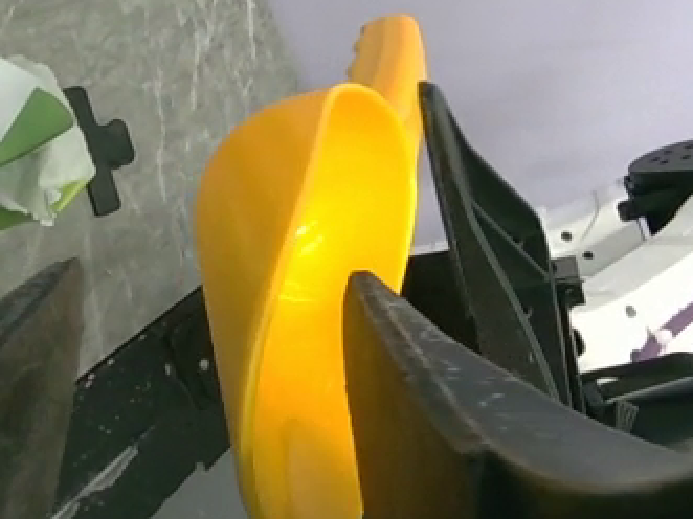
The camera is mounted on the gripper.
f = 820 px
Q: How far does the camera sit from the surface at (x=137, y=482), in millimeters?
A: Roughly 596 millimeters from the viewpoint.
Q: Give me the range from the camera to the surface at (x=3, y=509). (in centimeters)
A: Close to 9.5 centimeters.
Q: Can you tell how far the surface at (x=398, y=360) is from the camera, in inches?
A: Looks like 4.0 inches.
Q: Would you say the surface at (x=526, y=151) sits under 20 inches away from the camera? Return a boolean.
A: false
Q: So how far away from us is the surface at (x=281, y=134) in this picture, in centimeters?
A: Its depth is about 17.5 centimeters.
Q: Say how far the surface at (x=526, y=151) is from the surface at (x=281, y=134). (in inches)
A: I get 28.4 inches.
